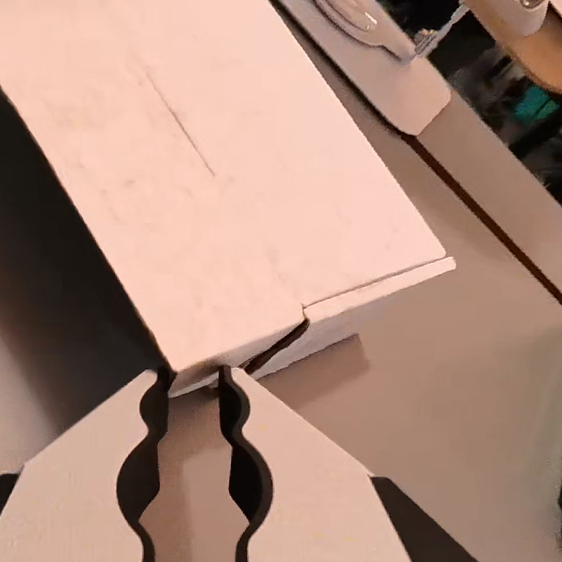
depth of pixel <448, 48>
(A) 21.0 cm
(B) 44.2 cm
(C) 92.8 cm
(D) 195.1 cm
D
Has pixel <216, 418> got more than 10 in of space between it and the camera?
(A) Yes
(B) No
B
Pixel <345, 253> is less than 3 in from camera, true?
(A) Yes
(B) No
B
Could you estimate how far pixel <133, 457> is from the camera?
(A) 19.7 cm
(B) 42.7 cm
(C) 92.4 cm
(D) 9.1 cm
D
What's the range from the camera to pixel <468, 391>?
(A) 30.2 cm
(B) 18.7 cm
A
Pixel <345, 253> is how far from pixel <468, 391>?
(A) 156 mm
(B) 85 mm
A
